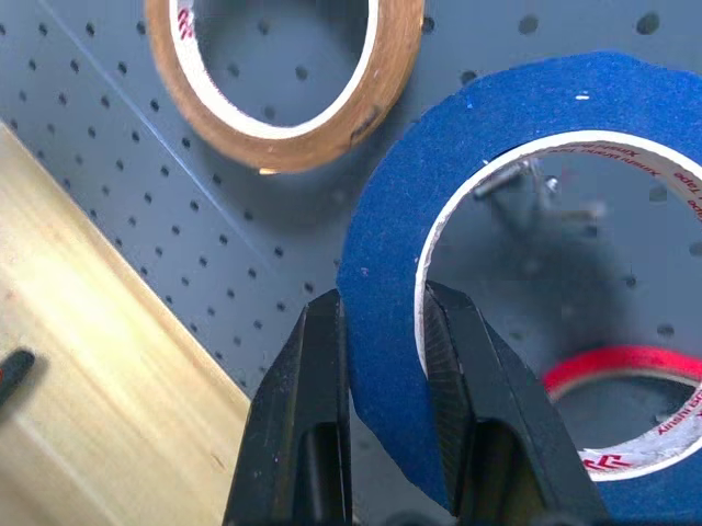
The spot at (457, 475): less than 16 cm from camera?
yep
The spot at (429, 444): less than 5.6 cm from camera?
nope
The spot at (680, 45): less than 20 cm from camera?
yep
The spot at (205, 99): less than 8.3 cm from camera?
nope
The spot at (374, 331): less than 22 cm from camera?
yep
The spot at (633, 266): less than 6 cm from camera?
nope
